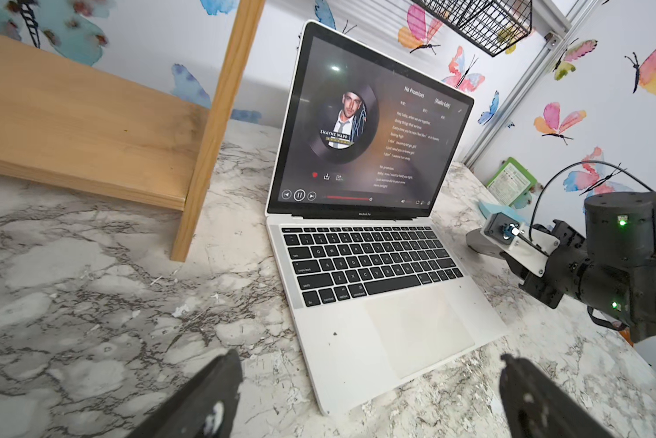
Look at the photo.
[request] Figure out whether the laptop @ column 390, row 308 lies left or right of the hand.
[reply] right
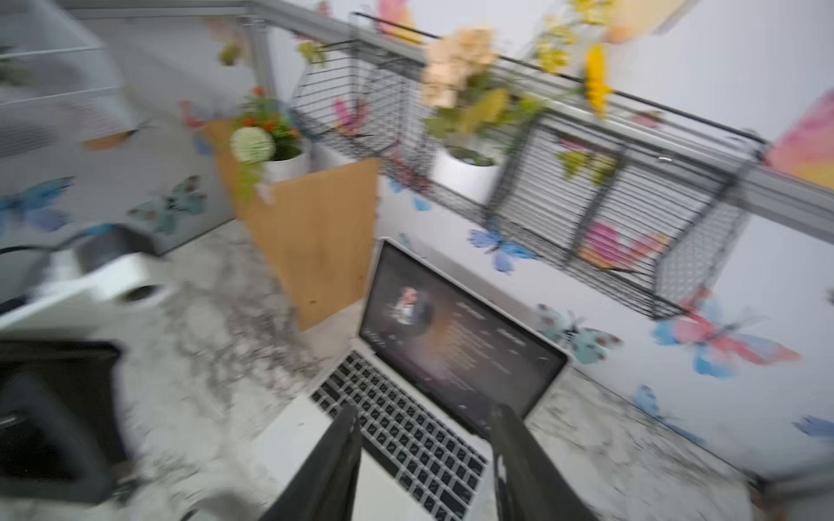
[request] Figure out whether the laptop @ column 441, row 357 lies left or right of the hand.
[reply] right
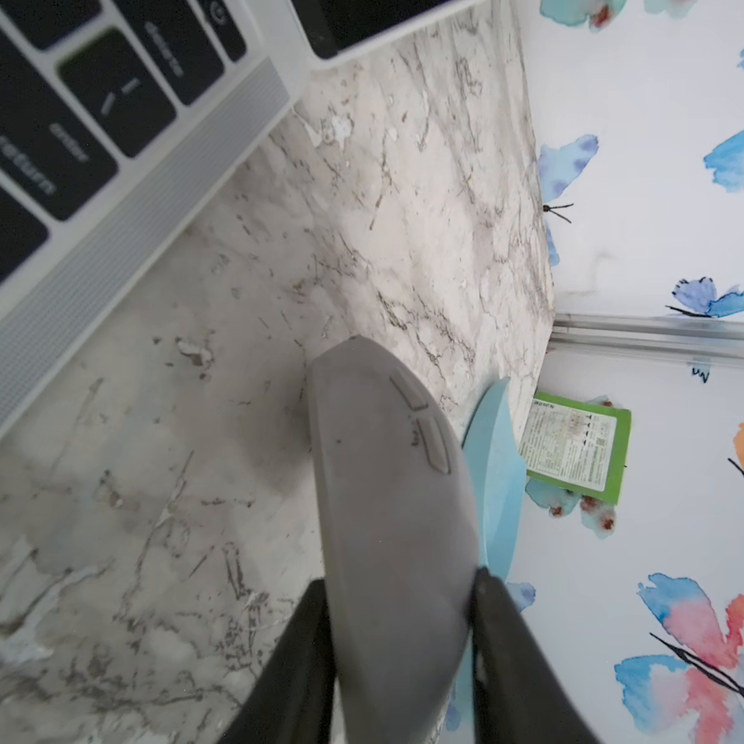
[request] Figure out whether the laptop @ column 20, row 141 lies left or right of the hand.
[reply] left
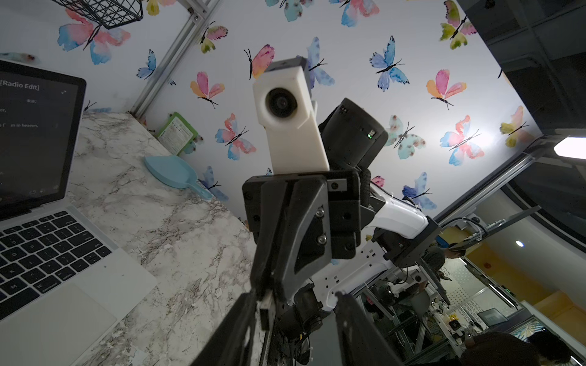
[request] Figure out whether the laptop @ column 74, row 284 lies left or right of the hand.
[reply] left
